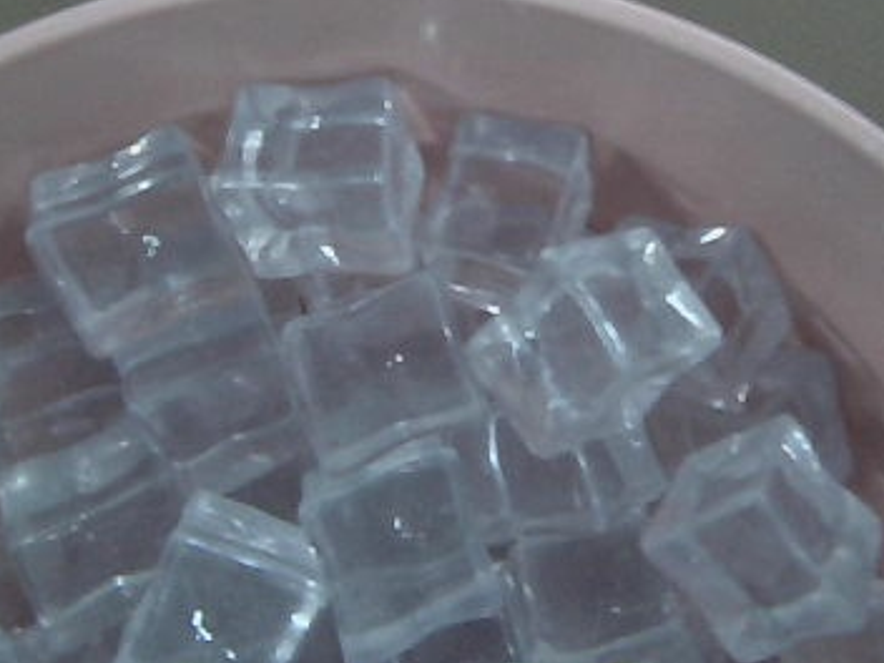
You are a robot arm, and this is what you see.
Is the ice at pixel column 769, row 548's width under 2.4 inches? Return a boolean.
true

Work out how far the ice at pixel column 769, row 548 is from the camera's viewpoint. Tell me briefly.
6.1 inches or so.

